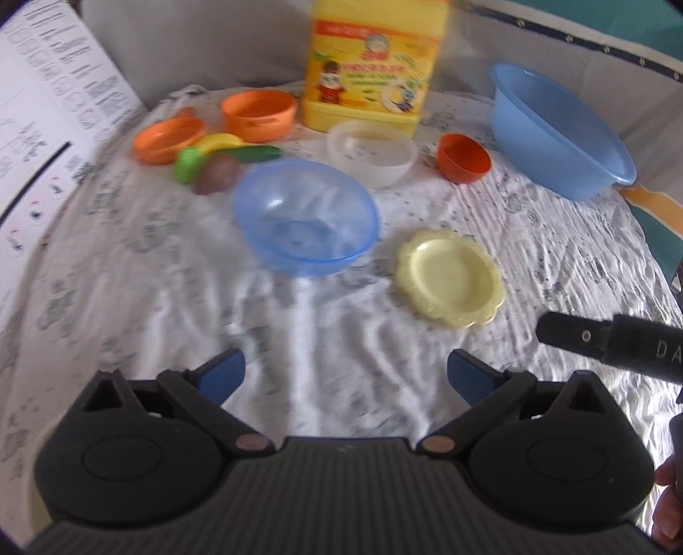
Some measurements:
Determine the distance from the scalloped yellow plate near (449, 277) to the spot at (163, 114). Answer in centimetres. 44.3 centimetres
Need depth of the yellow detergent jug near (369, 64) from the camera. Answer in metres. 0.297 metres
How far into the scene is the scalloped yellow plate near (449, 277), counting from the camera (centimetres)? 25.8 centimetres
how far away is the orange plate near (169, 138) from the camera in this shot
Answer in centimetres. 33.0 centimetres
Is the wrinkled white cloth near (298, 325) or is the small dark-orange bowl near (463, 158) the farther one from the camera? The small dark-orange bowl
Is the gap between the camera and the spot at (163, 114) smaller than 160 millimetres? No
